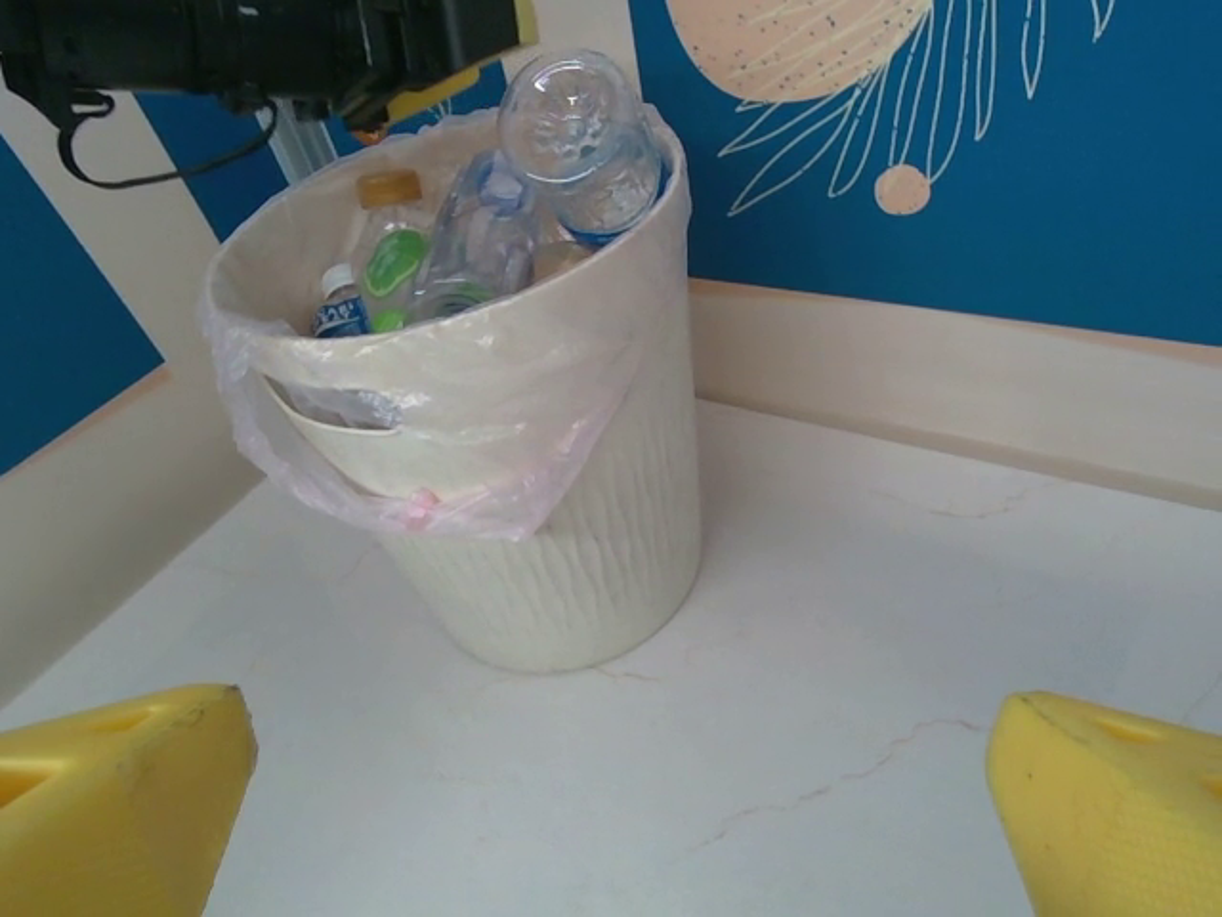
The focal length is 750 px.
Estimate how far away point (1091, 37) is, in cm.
39.0
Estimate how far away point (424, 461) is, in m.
0.361
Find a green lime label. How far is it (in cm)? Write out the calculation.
Location: (401, 253)
Opposite edges: (377, 297), (411, 230)
Size in pixels = √((411 - 377)² + (297 - 230)²) = 75 px
Physical size ≈ 4.1 cm
Distance from the camera = focal length × physical size / size in pixels = 750 × 4.1 / 75 = 41.0 cm
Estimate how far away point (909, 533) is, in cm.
55.4
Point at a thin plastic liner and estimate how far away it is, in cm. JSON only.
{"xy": [499, 396], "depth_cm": 33.3}
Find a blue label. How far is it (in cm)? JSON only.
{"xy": [340, 319], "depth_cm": 44.9}
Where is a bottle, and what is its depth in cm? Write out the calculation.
Location: (575, 128)
Opposite edges: (533, 185), (637, 97)
Size in pixels = √((637 - 533)² + (185 - 97)²) = 136 px
Physical size ≈ 6.6 cm
Distance from the camera = focal length × physical size / size in pixels = 750 × 6.6 / 136 = 36.4 cm
